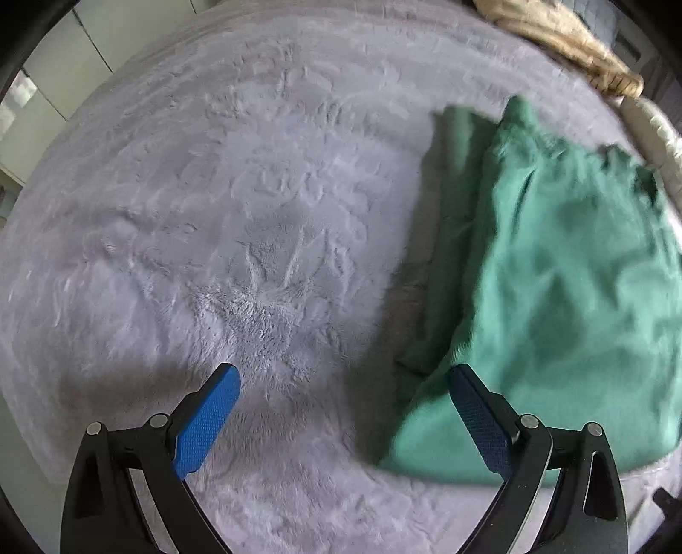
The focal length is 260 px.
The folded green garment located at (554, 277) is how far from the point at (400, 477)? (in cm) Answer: 15.4
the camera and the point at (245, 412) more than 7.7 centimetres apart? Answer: Yes
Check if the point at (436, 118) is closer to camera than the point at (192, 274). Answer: No
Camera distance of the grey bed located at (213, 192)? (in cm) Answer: 15.6
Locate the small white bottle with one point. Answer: Small white bottle not found
